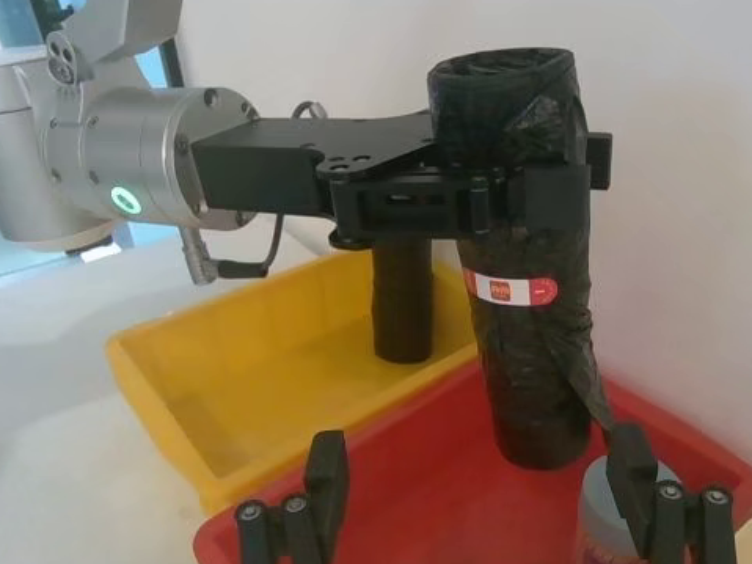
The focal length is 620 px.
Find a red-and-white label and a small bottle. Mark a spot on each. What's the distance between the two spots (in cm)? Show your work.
Red-and-white label: pixel (511, 291), depth ≈ 20.9 cm
Small bottle: pixel (605, 556), depth ≈ 29.6 cm
Difference across the image ≈ 13.3 cm
Depth difference = 29.6 - 20.9 = 8.7 cm
Straight-line distance = √(difference across the image² + depth difference²) = √(13.3² + 8.7²) = 15.9 cm
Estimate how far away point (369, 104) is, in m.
0.500
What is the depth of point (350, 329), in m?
0.539
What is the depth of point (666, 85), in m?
0.305
